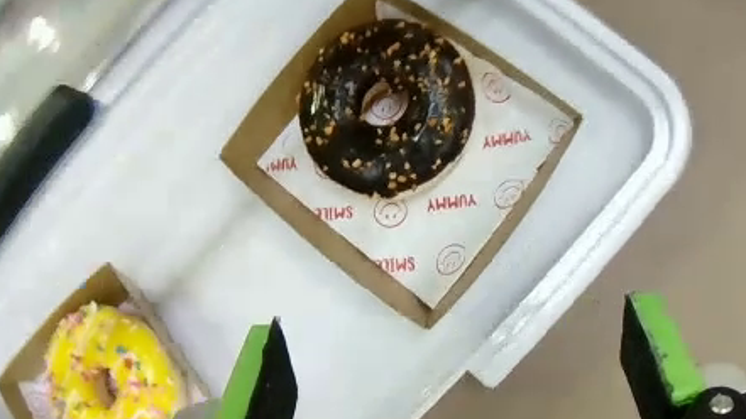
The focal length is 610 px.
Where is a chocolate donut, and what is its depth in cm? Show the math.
Location: (379, 58)
Edge pixels: (304, 136), (471, 80)
Size in the image = √((471 − 304)² + (136 − 80)²) = 176 px
True size ≈ 9.0 cm
Distance from the camera = focal length × true size / size in the image = 610 × 9.0 / 176 = 31.2 cm
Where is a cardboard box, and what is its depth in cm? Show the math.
Location: (274, 110)
Edge pixels: (287, 66), (513, 230)
Size in the image = √((513 − 287)² + (230 − 66)²) = 279 px
True size ≈ 14.7 cm
Distance from the camera = focal length × true size / size in the image = 610 × 14.7 / 279 = 32.1 cm
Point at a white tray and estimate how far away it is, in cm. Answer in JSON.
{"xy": [142, 198], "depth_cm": 34.2}
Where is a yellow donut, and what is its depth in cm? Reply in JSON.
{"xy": [112, 379], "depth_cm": 29.1}
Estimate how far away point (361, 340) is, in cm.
30.8
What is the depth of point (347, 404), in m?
0.299
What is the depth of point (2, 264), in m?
0.342
